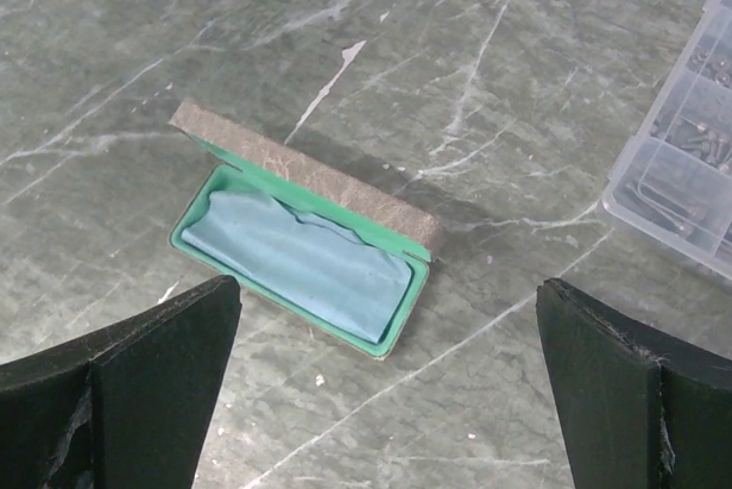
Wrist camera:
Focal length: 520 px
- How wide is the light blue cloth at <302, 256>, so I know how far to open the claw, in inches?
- I'd estimate 2.2 in.
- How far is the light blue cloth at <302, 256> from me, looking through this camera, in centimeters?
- Its depth is about 33.0 cm.
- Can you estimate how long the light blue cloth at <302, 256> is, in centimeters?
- 14.2 cm.
